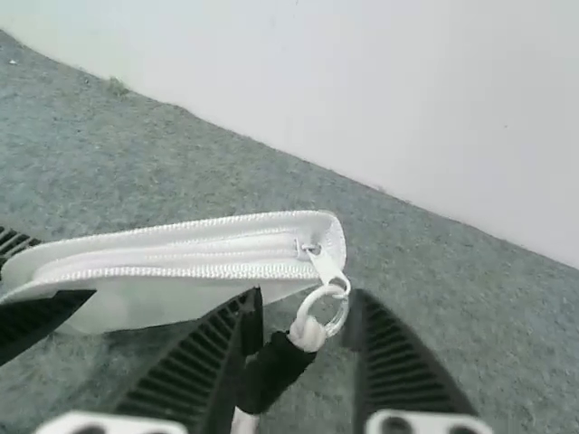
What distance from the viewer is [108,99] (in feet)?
1.862

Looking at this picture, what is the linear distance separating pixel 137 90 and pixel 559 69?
52.2cm

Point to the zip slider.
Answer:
(311, 248)

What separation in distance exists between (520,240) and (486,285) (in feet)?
0.327

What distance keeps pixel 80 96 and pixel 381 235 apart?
1.461 feet

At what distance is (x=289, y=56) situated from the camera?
0.489 meters

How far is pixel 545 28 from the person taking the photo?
0.376 metres

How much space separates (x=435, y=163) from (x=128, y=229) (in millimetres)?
350

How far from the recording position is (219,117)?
56.6 centimetres

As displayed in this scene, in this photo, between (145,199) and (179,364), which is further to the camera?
(145,199)

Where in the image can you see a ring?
(324, 307)

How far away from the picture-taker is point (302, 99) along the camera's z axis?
51.1 centimetres

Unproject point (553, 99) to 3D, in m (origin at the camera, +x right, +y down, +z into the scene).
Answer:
(0.254, -0.118, 0.407)

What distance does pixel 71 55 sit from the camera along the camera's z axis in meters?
0.602

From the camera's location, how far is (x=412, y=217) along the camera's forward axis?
506mm

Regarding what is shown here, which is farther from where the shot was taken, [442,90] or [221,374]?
[442,90]

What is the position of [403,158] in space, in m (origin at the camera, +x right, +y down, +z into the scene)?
(0.129, -0.072, 0.502)

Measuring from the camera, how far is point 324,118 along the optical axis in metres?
0.514

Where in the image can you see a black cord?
[270,363]
